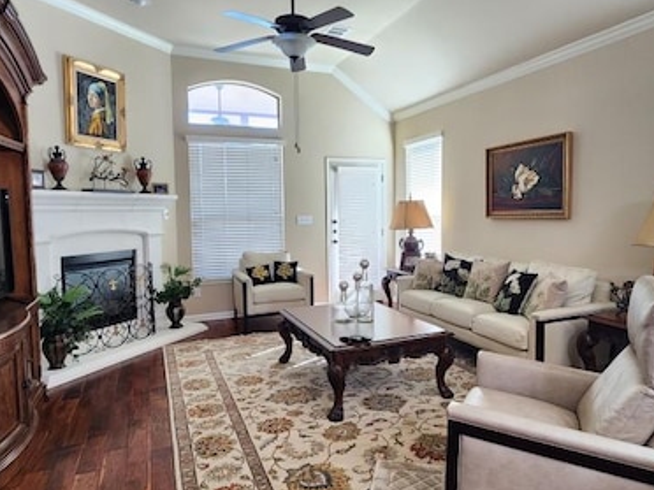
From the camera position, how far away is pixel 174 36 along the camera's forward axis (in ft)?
17.3

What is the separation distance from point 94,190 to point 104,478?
294cm

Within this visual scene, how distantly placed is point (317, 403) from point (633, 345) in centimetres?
207

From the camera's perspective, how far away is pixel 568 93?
415cm

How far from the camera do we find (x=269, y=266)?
5752 mm

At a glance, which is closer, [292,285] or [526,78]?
[526,78]

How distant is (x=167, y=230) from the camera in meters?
5.68

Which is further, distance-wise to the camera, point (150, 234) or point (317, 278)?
point (317, 278)

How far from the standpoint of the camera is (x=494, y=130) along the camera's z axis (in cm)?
503

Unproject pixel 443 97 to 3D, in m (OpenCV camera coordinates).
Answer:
(1.42, -1.78, 5.77)

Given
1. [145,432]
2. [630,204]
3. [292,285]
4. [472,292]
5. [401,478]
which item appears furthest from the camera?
[292,285]

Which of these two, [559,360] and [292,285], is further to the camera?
[292,285]

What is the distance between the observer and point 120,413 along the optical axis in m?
3.30

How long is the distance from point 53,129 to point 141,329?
6.97ft

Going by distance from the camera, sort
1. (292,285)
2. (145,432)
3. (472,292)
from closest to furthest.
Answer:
1. (145,432)
2. (472,292)
3. (292,285)

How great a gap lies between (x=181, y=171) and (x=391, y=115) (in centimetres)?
302

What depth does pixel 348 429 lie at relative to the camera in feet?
9.62

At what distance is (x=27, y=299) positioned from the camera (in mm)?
3290

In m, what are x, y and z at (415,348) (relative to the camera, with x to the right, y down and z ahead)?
(0.61, 0.71, 3.27)

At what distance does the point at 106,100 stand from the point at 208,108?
1.30 m

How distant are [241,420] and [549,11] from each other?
3865 millimetres

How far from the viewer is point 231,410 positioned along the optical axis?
3.27 metres

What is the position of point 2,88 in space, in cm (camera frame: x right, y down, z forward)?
(-191, -92, 292)
